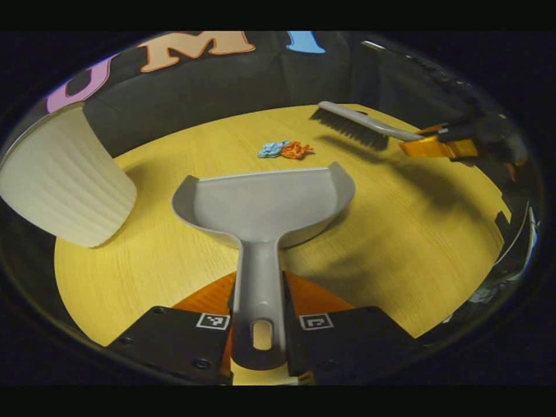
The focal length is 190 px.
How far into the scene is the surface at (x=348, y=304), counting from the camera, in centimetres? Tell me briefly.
Looks like 8.6 centimeters.
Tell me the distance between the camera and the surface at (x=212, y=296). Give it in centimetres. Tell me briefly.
About 9.2 centimeters from the camera.
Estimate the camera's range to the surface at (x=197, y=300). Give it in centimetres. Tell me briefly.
Depth: 8.6 centimeters.
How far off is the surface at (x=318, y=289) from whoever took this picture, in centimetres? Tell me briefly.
10.6 centimeters or so.
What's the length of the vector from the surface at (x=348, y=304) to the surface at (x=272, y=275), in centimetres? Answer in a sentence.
I'd say 6.1 centimeters.
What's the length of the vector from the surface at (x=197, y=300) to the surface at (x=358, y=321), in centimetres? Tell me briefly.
Best guess: 8.7 centimeters.
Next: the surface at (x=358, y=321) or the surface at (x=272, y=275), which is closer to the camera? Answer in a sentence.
The surface at (x=358, y=321) is closer to the camera.
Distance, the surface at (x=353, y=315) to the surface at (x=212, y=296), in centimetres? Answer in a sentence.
My estimate is 7.9 centimeters.
